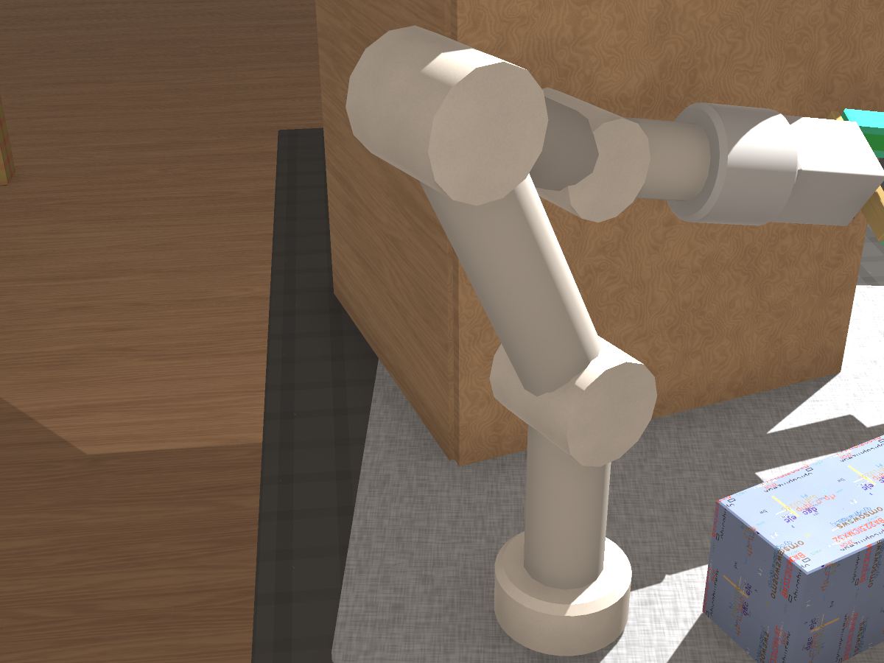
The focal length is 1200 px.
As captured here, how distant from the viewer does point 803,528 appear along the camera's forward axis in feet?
1.905

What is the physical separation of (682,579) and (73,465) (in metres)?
1.561

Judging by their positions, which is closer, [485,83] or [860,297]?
[485,83]

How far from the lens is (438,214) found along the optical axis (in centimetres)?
48.0

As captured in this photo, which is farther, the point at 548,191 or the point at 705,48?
the point at 705,48

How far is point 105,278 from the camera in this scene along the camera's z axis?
8.621 feet

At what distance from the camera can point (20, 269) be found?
8.760ft

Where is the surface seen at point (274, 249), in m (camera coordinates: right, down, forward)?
(-0.145, -0.071, 1.034)

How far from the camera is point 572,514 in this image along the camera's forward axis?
581mm

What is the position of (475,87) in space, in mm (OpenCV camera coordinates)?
(12, -87, 426)

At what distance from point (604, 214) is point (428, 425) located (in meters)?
0.235

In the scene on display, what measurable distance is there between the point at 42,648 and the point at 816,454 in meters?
1.244

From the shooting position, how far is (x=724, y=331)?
78.7 centimetres

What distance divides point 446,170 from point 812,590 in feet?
0.917

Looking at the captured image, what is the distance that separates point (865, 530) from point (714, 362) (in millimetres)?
232

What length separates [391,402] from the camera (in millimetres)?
820

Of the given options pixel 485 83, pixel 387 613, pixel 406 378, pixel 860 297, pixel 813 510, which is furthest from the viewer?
pixel 860 297

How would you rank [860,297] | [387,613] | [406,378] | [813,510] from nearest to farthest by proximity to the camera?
[813,510] → [387,613] → [406,378] → [860,297]

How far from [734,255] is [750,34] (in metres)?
0.143

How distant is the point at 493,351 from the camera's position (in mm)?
723

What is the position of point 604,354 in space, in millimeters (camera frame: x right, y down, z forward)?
(74, 11, 543)

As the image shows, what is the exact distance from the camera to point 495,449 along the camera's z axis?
2.493ft

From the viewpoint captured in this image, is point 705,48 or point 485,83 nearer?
point 485,83
